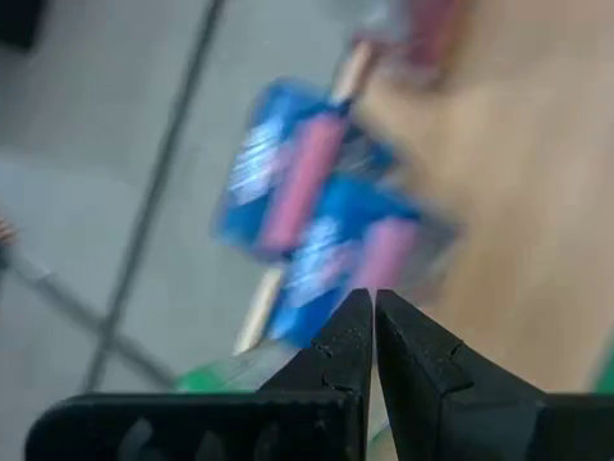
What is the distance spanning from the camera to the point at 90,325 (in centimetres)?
173.1

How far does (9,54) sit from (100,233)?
3.696ft

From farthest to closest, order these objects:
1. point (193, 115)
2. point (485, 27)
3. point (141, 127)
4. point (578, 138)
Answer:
point (141, 127) → point (193, 115) → point (485, 27) → point (578, 138)

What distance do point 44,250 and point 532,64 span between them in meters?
2.121

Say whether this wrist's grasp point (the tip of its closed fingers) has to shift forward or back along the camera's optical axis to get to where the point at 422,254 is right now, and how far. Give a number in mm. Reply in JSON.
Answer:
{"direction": "forward", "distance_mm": 51}

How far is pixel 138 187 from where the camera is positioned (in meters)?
1.636

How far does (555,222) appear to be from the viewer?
225 millimetres

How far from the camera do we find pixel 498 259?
0.238 m

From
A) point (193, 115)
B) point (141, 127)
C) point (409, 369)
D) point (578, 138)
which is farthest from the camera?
point (141, 127)

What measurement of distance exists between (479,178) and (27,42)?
235.9 cm

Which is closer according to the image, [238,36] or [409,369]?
[409,369]

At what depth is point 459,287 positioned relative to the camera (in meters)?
0.247

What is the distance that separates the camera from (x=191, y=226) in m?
1.499

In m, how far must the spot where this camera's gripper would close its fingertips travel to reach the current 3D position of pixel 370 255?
0.039

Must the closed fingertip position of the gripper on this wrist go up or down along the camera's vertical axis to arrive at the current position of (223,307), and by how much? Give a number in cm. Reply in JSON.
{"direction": "down", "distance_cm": 24.2}

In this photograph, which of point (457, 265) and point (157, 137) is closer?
point (457, 265)

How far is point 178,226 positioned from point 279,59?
67.8 centimetres

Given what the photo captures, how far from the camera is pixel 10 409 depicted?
1961 mm

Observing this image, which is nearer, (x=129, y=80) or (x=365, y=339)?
(x=365, y=339)

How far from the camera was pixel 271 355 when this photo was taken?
234 mm

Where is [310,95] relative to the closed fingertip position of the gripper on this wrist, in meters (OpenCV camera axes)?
(-0.016, -0.074, 0.057)

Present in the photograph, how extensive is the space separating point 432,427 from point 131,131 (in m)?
1.806

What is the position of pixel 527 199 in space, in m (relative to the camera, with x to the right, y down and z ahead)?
(0.128, -0.018, 0.232)

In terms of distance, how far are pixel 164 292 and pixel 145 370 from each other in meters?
0.308

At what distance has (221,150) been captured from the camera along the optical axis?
4.755 feet

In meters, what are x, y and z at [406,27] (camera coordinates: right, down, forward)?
(0.045, -0.092, 0.185)

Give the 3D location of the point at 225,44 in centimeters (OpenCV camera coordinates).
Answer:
(-28.0, -64.6, 146.2)
